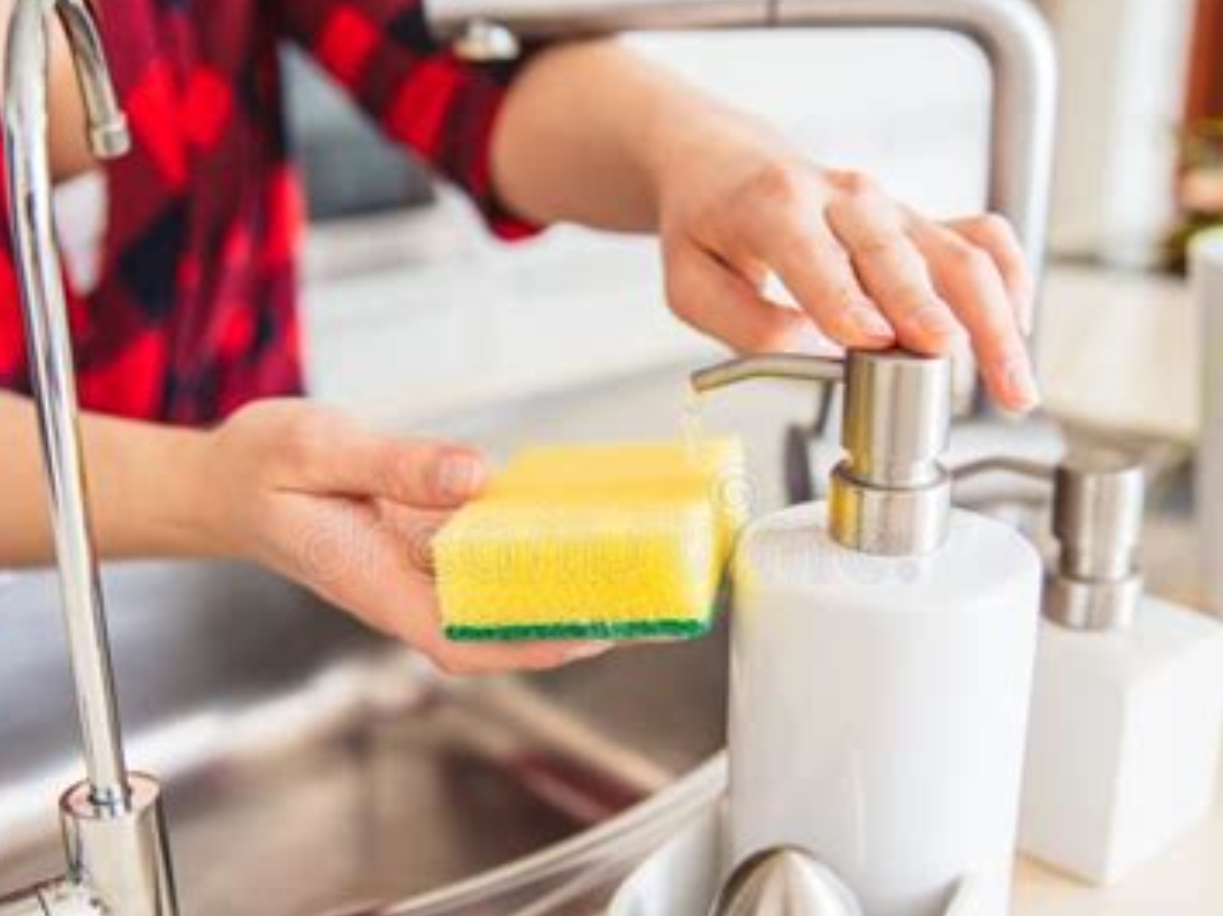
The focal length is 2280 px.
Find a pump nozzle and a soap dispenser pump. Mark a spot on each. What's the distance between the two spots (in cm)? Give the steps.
Pump nozzle: at (875, 444), depth ≈ 62.3 cm
Soap dispenser pump: at (882, 661), depth ≈ 61.4 cm
Difference in the image plane ≈ 5.9 cm
Depth difference = 62.3 - 61.4 = 0.9 cm
Total distance = sqrt(difference in the image plane^2 + depth difference^2) = sqrt(5.9^2 + 0.9^2) = 6.0 cm
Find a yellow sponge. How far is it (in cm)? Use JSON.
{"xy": [592, 544], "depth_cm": 59.8}
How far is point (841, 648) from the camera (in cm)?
61.5
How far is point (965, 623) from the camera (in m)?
0.612
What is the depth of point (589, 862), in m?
0.770
